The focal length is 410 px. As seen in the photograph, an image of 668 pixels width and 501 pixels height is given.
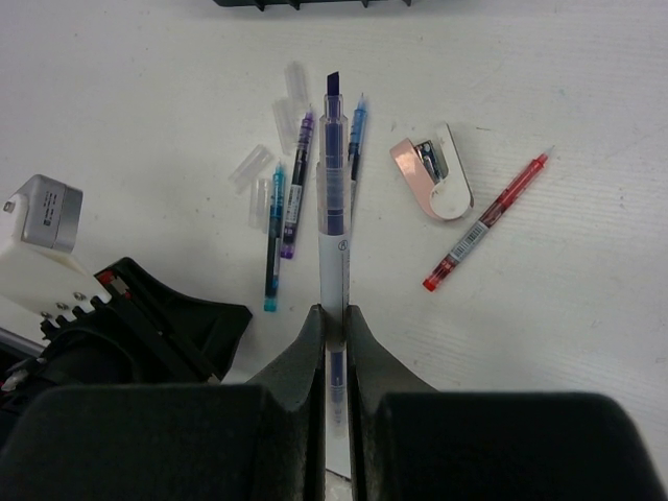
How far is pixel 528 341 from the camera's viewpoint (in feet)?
0.88

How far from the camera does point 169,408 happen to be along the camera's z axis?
0.03 meters

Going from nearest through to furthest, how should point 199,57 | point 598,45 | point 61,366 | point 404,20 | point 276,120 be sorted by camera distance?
point 61,366 → point 598,45 → point 404,20 → point 276,120 → point 199,57

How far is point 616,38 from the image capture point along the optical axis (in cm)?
25.3

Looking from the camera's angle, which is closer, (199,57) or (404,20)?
(404,20)

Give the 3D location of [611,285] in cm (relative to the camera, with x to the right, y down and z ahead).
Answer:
(16.7, 1.8, 25.3)

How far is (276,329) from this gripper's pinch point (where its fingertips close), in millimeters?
195

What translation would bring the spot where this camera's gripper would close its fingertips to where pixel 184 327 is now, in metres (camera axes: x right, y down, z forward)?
(-0.101, 0.028, 0.116)

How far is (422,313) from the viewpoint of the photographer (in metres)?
0.29

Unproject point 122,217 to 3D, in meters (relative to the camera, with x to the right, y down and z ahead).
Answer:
(-0.210, -0.038, 0.390)

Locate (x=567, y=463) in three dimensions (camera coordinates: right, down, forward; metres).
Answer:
(0.017, 0.015, 0.030)

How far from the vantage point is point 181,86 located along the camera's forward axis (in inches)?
14.45

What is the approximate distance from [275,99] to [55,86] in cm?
26.4

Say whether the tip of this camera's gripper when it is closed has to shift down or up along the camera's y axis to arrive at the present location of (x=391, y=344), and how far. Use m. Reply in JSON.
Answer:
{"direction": "down", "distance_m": 0.046}

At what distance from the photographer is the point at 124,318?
8.84 inches

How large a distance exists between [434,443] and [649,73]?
1.011 ft

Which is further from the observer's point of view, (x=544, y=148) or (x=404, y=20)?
(x=404, y=20)

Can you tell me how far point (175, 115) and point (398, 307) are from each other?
26.2 centimetres

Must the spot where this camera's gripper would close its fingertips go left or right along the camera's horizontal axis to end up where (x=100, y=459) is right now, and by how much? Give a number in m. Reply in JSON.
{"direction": "left", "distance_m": 0.017}

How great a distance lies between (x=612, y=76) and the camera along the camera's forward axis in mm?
254

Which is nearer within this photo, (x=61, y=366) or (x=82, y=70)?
(x=61, y=366)

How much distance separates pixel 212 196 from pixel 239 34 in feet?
0.46

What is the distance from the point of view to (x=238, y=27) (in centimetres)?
34.6

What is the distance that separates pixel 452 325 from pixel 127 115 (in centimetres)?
35.1

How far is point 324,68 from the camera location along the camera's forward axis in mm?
319

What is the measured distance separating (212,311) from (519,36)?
0.928ft

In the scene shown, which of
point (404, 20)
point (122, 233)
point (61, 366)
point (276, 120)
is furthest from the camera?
point (122, 233)
